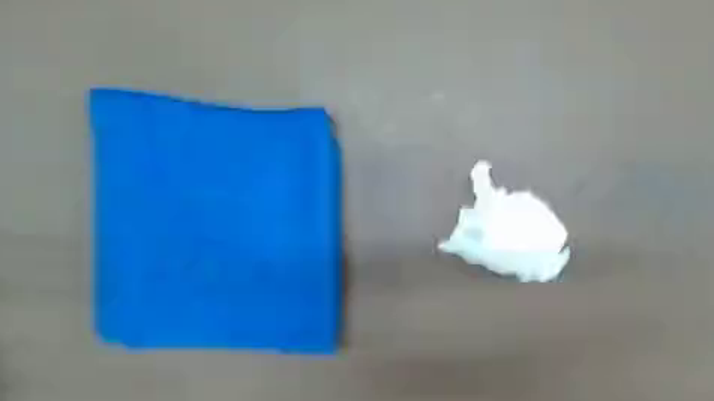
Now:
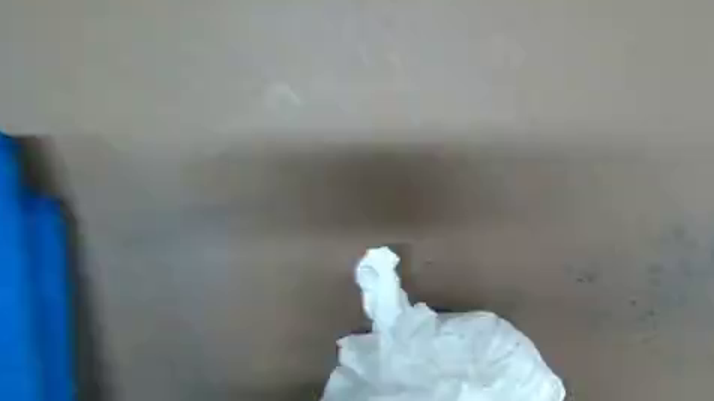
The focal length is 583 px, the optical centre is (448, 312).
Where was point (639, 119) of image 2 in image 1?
[605, 107]
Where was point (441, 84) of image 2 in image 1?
[512, 91]
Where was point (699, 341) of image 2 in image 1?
[642, 222]
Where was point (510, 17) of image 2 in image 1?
[543, 61]
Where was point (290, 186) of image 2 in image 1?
[441, 138]
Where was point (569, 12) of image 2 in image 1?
[570, 59]
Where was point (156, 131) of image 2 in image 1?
[384, 112]
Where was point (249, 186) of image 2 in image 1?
[423, 138]
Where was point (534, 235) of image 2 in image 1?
[555, 163]
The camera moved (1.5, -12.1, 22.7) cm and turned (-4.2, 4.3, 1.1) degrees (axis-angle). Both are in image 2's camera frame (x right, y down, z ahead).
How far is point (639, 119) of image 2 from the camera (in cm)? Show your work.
In image 1: (605, 107)
Lens distortion: small
Without the rotation = (605, 107) rotated by (4.2, -4.3, -1.1) degrees = (558, 59)
Shift in x = 558 - 639 = -81 px
Pixels from centre = 558 - 448 = 110 px
Depth = (focal length * move right - pixels from centre * move ahead) / shift = (583 * 1.5 - 110 * 22.7) / (-81) = (874.5 - 2497) / (-81) = -1622.5 / (-81) = 20.0 cm
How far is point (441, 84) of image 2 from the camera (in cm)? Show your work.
In image 1: (512, 91)
Lens distortion: small
Without the rotation = (512, 91) rotated by (4.2, -4.3, -1.1) degrees = (465, 41)
Shift in y = 41 - 84 = -43 px
Pixels from centre = 41 - 312 = -271 px
Depth = (focal length * move down - pixels from centre * move ahead) / shift = (583 * (-12.1) - (-271) * 22.7) / (-43) = (-7054.3 - (-6151.7)) / (-43) = -902.6 / (-43) = 21.0 cm
